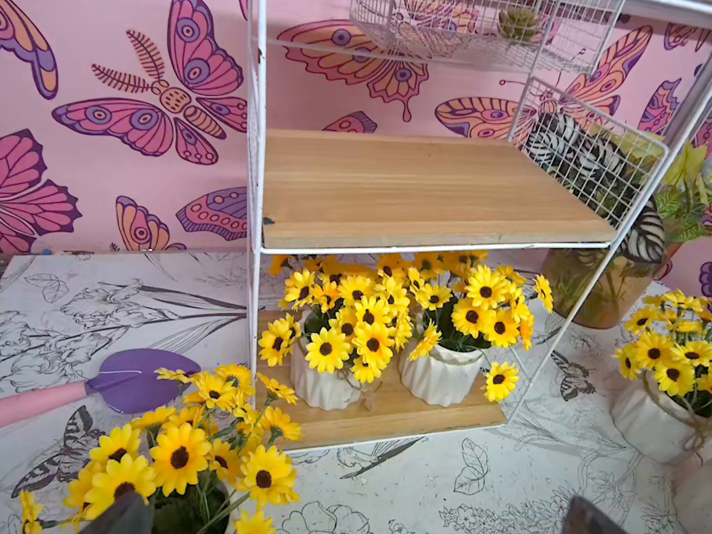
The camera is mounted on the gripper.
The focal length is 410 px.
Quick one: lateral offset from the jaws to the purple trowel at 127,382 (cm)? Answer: Close to 24.1 cm left.
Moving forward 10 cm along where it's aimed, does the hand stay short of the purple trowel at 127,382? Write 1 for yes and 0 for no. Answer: 1
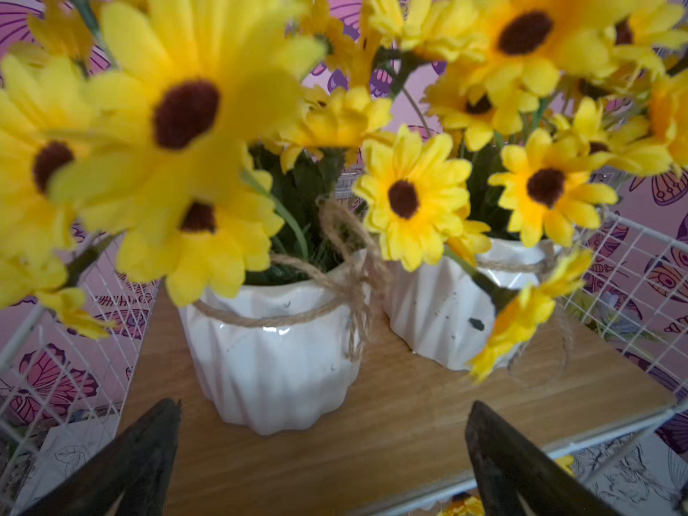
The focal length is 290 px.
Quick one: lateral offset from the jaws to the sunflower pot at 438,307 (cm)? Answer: Close to 6.0 cm right.
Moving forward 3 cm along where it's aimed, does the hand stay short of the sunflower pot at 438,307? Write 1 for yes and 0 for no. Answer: 1
